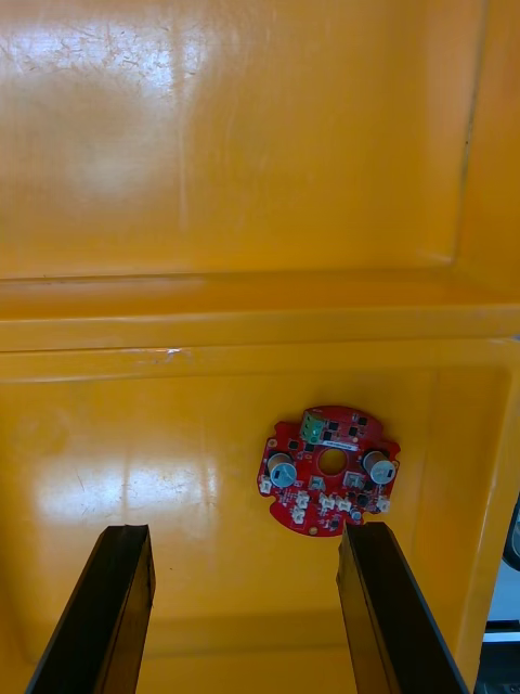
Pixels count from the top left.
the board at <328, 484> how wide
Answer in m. approx. 0.089 m
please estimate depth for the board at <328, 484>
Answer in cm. approx. 27.8 cm
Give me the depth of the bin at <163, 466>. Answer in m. approx. 0.281 m
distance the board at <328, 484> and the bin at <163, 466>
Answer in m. approx. 0.110 m
